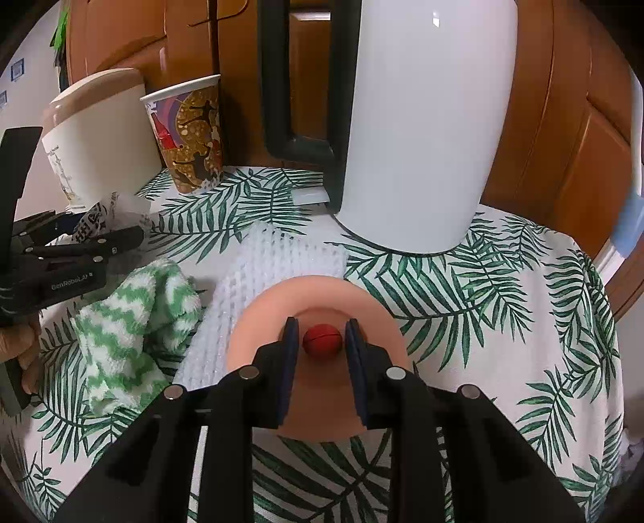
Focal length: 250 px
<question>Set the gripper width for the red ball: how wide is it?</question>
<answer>1.8 centimetres</answer>
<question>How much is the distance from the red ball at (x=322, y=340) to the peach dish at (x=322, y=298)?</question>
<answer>3.1 centimetres</answer>
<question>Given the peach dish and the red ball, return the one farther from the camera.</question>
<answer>the peach dish</answer>
